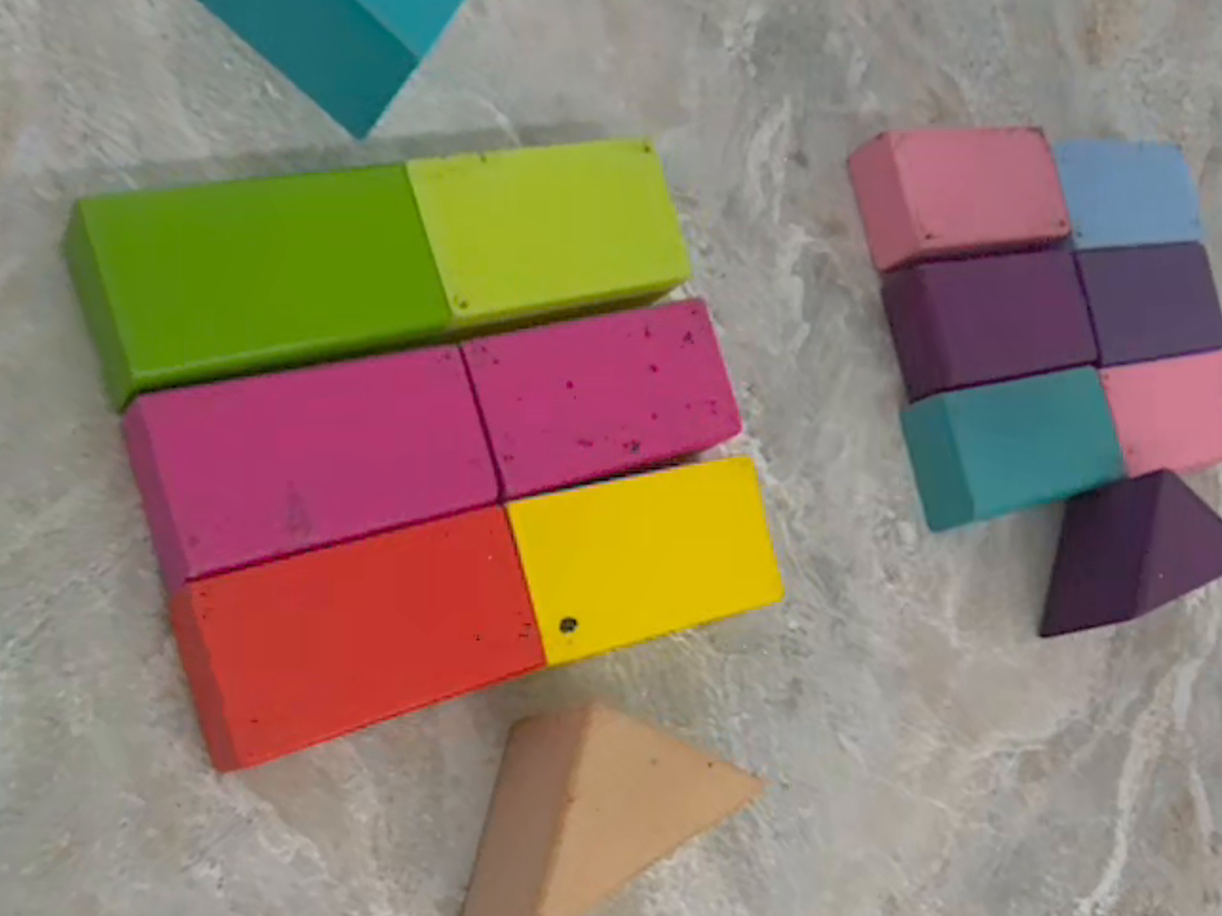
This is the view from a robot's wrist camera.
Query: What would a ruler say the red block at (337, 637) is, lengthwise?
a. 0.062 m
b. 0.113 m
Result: a
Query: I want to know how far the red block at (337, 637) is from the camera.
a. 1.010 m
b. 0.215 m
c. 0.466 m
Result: b
